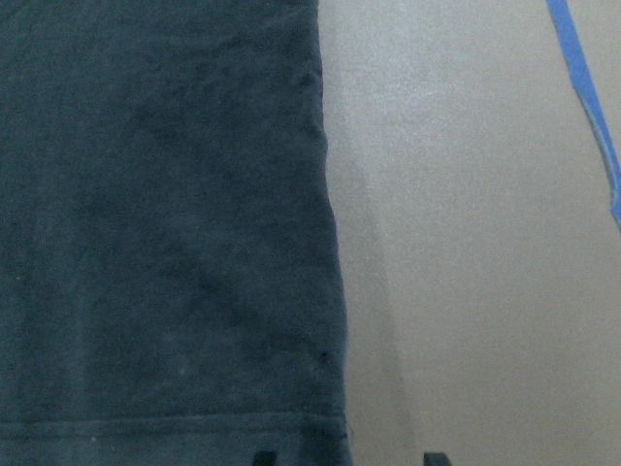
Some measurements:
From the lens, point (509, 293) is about 18.1 centimetres away.
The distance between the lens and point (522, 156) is 20.2 centimetres.
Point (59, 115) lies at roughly 22.6 centimetres from the camera.
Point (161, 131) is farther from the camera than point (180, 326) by 3.6 centimetres.
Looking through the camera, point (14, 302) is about 19.3 centimetres away.
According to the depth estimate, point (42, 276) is 19.6 centimetres from the camera.
